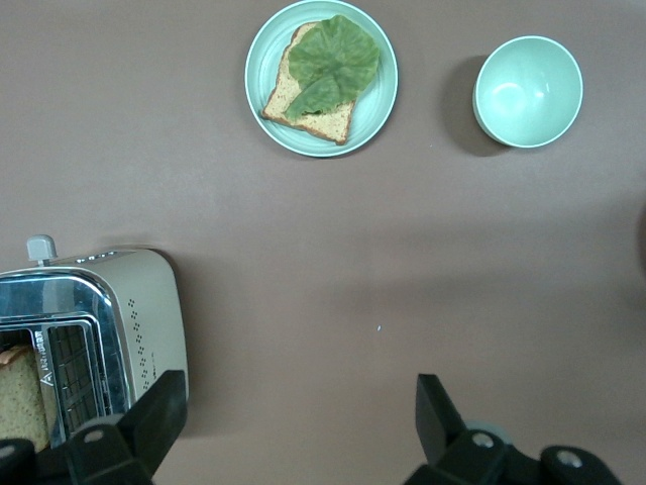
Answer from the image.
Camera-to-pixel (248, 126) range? ~21.0 in
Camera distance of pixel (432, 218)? ~21.7 in
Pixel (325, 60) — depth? ~19.7 in
